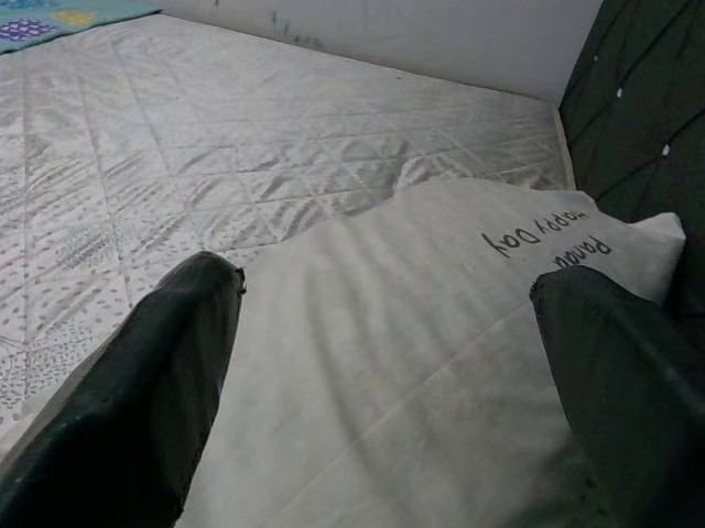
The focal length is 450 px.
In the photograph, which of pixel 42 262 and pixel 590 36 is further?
pixel 590 36

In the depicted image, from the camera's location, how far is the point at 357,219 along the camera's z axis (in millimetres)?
423

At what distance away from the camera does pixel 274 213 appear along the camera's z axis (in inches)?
25.82

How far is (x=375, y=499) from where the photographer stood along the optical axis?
0.722ft

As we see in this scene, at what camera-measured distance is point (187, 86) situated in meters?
0.97

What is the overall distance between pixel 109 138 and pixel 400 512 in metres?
0.77

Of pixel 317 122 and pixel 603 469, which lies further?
pixel 317 122

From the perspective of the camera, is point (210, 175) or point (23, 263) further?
point (210, 175)

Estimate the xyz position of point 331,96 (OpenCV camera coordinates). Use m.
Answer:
(-0.050, -0.374, 1.026)

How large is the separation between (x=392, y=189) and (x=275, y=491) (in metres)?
0.59

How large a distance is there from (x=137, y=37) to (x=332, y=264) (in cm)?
114.3

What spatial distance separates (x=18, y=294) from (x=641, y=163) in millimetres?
780

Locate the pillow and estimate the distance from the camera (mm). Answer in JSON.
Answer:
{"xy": [420, 331], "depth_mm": 294}

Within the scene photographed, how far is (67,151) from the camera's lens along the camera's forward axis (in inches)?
27.97

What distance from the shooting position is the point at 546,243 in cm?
39.5

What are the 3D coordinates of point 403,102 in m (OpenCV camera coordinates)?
(0.120, -0.365, 1.043)

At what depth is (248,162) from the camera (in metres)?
0.76

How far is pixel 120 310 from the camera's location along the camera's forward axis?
19.03 inches
